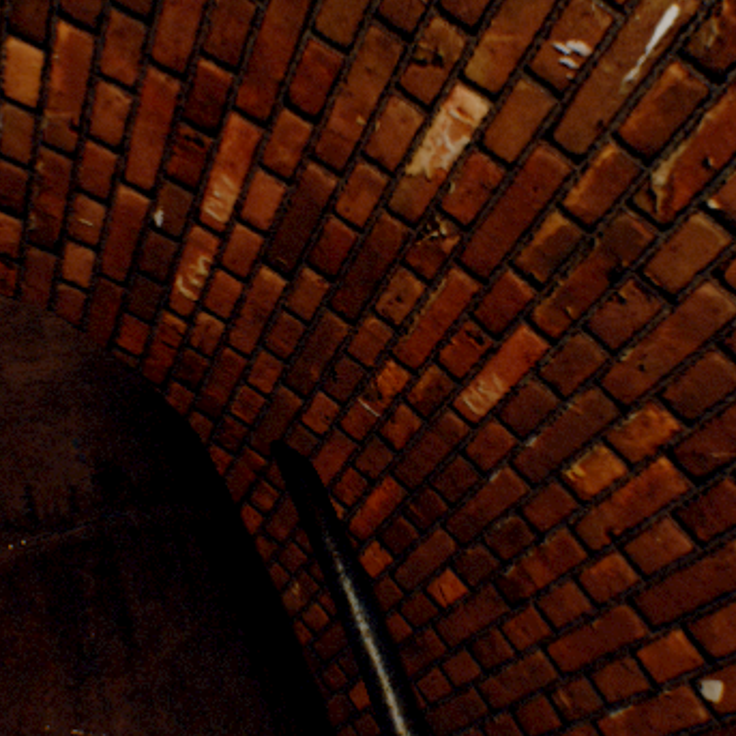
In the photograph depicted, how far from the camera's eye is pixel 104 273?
5.90 ft

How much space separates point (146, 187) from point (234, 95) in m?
0.35

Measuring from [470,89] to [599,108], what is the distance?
0.75 feet

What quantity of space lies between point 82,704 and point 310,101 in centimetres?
132

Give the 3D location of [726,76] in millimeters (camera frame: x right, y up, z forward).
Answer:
(539, 441, 998)

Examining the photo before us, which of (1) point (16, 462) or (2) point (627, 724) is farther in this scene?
(1) point (16, 462)

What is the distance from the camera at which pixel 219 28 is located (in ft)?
4.24

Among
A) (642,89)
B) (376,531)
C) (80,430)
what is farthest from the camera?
(376,531)

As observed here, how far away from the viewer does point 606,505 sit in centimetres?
144

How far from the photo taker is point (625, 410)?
1333 mm

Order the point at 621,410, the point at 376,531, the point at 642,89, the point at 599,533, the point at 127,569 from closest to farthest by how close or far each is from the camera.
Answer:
1. the point at 642,89
2. the point at 621,410
3. the point at 599,533
4. the point at 127,569
5. the point at 376,531

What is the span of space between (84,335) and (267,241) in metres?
0.72

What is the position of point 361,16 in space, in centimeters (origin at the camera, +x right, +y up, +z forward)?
(-1, 63, 120)

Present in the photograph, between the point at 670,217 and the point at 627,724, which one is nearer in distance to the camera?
the point at 670,217

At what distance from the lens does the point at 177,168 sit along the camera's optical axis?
5.01 ft

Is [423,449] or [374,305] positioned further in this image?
[423,449]

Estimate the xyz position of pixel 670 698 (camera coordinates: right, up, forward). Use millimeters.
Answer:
(631, -683, 1449)

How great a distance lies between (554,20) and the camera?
3.54 feet

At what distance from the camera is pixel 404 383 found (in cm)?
164

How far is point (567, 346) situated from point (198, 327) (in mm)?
977

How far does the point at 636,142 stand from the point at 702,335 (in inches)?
14.0

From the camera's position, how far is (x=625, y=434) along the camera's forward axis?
135 cm

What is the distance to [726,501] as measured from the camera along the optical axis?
125cm
